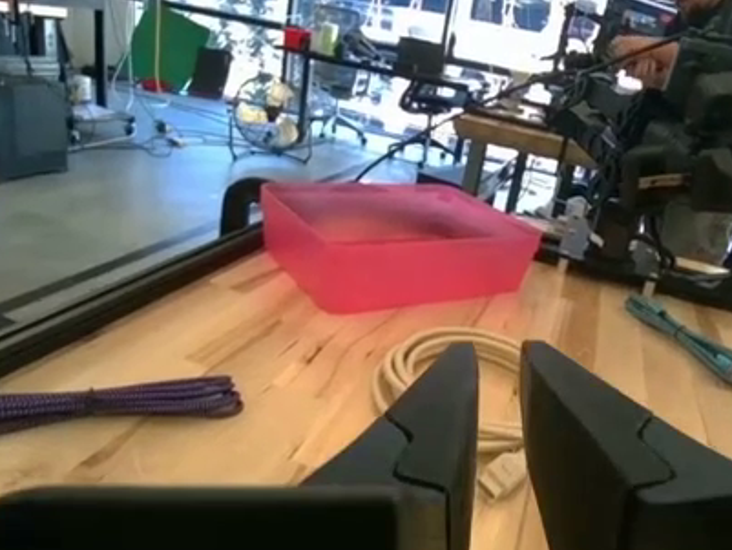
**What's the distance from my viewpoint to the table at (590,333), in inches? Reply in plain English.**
The distance between the lens and the table at (590,333) is 21.8 in.

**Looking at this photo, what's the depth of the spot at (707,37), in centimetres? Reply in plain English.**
The spot at (707,37) has a depth from the camera of 56.3 cm.

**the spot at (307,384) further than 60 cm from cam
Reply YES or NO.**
NO

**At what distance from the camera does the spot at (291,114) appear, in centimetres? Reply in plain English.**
Along the camera's viewing axis, the spot at (291,114) is 474.1 cm out.

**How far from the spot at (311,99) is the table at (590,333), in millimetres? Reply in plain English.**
The segment joining the table at (590,333) and the spot at (311,99) has a length of 4577 mm.

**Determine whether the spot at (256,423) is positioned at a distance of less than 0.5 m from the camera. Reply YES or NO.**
YES

